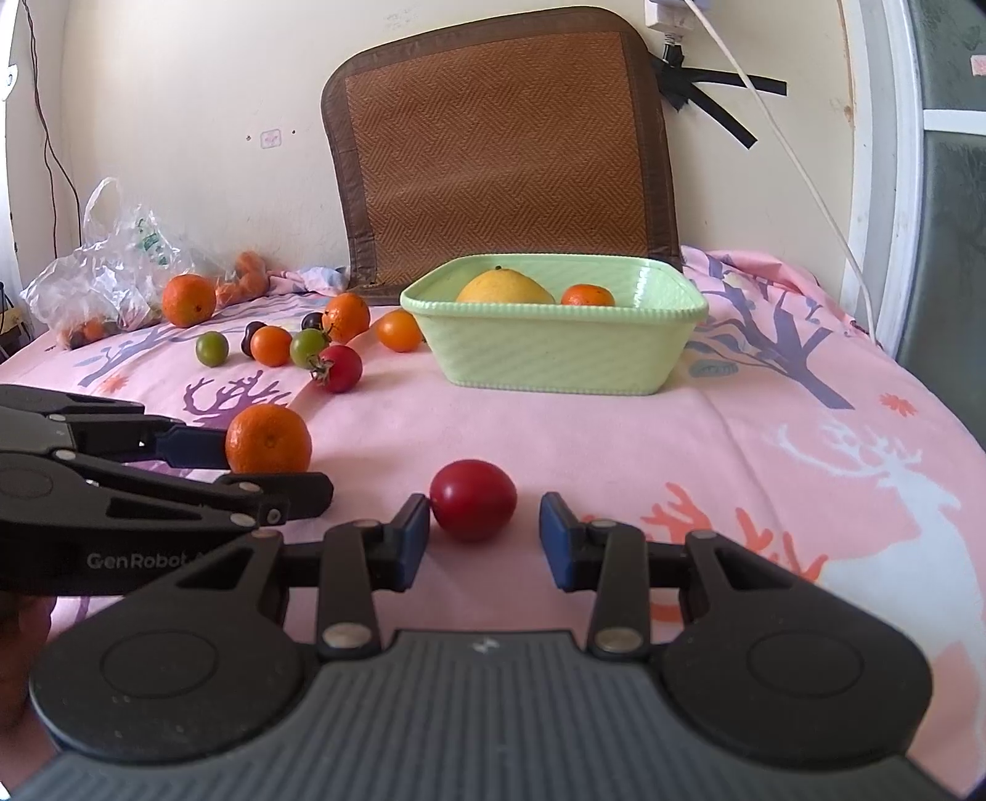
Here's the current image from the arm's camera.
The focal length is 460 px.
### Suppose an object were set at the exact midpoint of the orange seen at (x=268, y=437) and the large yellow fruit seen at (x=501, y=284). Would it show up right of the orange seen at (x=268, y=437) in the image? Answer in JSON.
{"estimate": "yes"}

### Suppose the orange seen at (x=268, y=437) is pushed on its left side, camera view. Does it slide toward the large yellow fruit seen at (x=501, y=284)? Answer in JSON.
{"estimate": "yes"}

